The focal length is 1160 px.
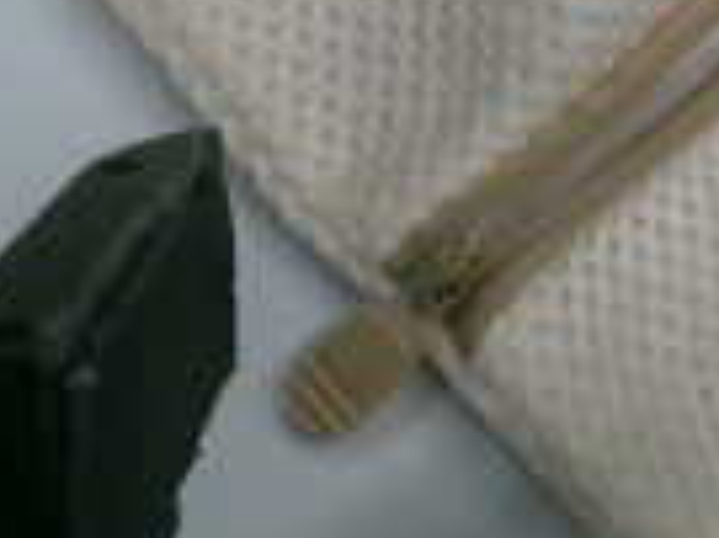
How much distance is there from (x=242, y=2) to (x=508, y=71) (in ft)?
0.129

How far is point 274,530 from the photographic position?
0.140 meters

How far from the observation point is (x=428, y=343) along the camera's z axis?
0.477ft

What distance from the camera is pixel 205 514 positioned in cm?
14.1

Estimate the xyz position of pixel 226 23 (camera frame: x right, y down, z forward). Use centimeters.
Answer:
(-1.8, -3.4, 16.3)

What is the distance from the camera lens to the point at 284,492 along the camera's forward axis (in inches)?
5.59

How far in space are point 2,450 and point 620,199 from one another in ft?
0.323

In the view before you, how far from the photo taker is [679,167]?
0.506ft

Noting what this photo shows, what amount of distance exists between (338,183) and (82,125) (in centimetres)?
3.6

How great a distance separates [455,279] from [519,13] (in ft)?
0.126

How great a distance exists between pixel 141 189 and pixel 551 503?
0.247ft

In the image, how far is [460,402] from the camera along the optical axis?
147 mm

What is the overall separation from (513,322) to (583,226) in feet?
0.054

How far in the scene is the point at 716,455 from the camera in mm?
143

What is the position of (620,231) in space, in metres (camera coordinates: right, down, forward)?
(0.034, -0.005, 0.149)

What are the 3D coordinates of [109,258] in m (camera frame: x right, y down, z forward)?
(-0.016, -0.001, 0.080)

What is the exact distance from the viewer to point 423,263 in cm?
14.8

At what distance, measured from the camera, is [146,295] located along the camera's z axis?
0.083 meters
